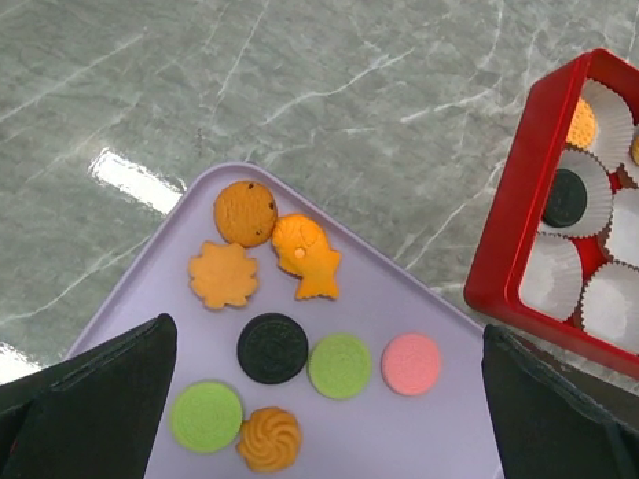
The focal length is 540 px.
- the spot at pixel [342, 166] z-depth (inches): 15.1
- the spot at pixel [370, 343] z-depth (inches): 14.6
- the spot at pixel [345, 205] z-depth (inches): 15.0
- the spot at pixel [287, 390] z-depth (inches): 14.0
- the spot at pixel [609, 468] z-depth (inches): 2.9
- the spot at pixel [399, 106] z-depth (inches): 15.7
